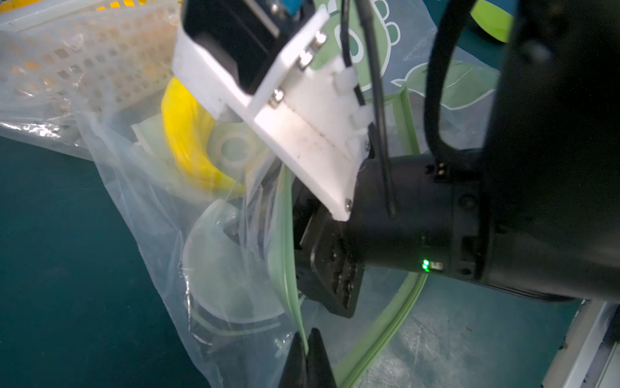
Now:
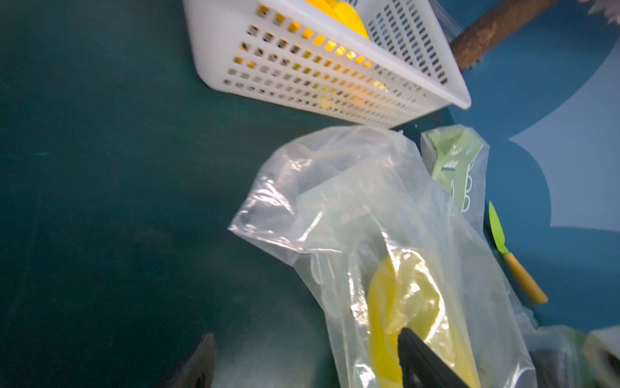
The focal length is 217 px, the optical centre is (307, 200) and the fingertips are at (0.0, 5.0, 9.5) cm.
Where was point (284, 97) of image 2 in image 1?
[123, 97]
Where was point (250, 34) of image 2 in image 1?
out of view
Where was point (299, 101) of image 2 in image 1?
[137, 91]
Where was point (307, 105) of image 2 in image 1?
[145, 88]
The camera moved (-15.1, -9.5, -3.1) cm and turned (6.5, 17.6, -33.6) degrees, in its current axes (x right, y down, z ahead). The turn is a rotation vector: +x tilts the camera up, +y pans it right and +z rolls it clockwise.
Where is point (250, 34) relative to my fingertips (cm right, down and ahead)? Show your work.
Match in image 1: out of view, so can't triangulate
Depth ≈ 13.4 cm
Right of the camera ≈ -3.5 cm
Down from the camera ≈ -9.6 cm
From the fingertips = (right, down, depth) - fingertips = (-3.5, -9.6, 13.4) - (0.0, 5.0, 9.5) = (-3.5, -14.6, 3.9) cm
Between the fingers? no
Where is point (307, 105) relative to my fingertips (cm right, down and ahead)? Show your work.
Match in image 1: (145, 88)
Lens distortion: small
Without the rotation = (145, 88) rotated by (-6.5, -17.6, 33.6) degrees = (147, -9)
Shift in x = 147 - 307 = -160 px
Pixels from centre = 147 - 307 = -160 px
Depth = (focal length × move right - pixels from centre × move ahead) / shift = (217 × (-15.1) - (-160) × (-3.1)) / (-160) = (-3276.7 - 496) / (-160) = -3772.7 / (-160) = 23.6 cm
Right of the camera ≈ 0.0 cm
Down from the camera ≈ -9.7 cm
From the fingertips = (right, down, depth) - fingertips = (0.0, -9.7, 23.6) - (0.0, 5.0, 9.5) = (0.0, -14.7, 14.1) cm
Between the fingers? no
